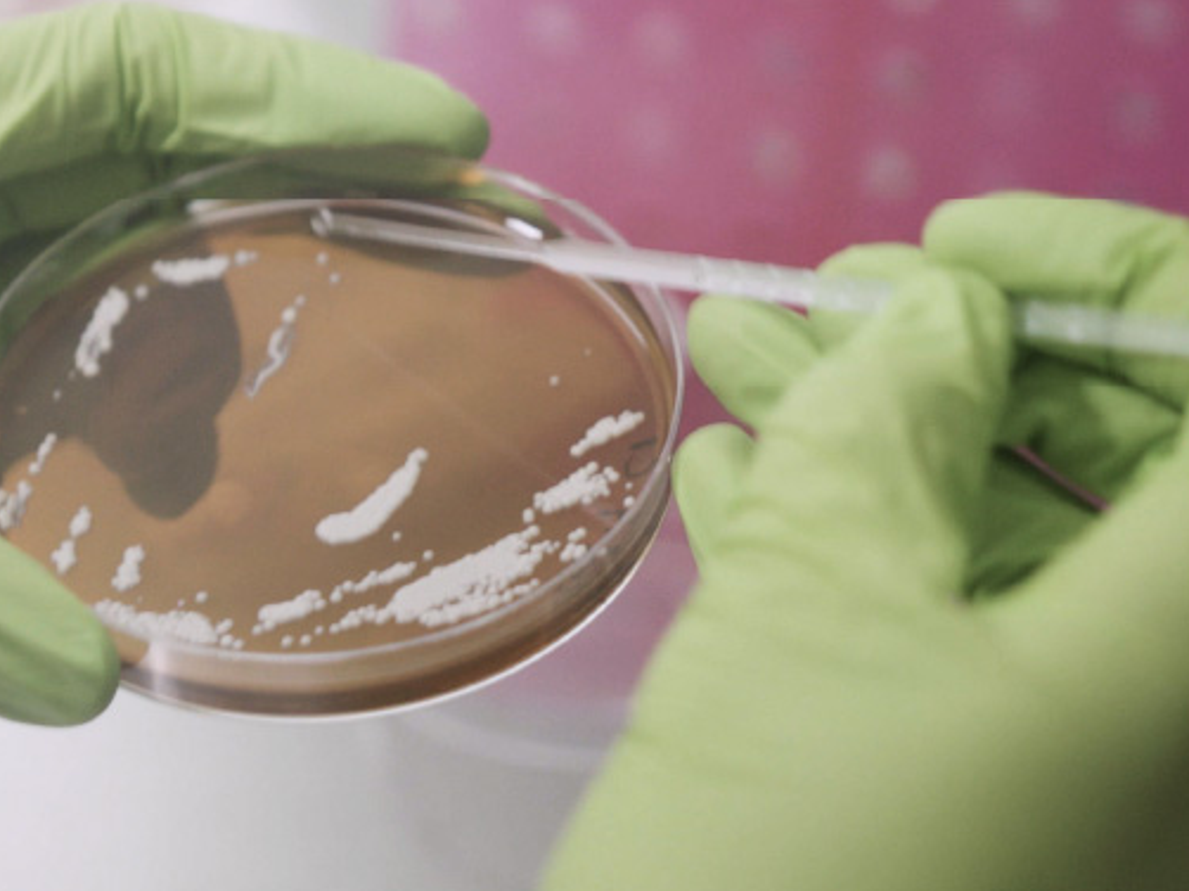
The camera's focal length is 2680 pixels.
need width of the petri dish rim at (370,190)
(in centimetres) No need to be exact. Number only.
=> 8
